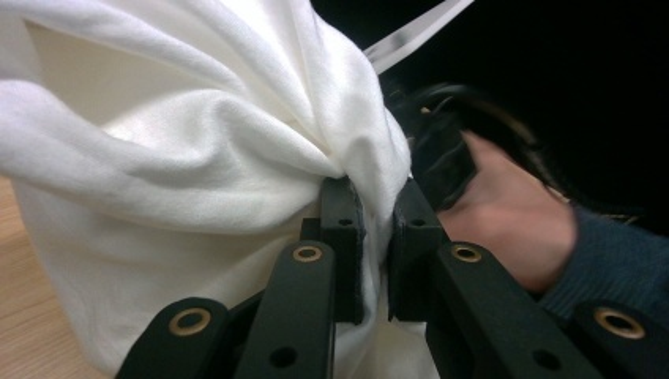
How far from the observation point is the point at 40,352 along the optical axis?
179 mm

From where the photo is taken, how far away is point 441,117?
0.563 ft

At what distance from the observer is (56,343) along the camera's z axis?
0.18m

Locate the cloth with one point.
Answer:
[180,158]

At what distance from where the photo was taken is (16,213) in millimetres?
232

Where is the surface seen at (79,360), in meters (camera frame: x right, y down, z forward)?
(-0.135, 0.090, 0.180)

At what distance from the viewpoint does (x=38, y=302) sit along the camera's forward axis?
196 millimetres

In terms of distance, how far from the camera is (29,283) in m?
0.20

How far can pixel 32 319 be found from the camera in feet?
0.62

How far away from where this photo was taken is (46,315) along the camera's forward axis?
192 millimetres

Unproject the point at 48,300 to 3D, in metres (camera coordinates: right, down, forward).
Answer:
(-0.167, 0.065, 0.198)
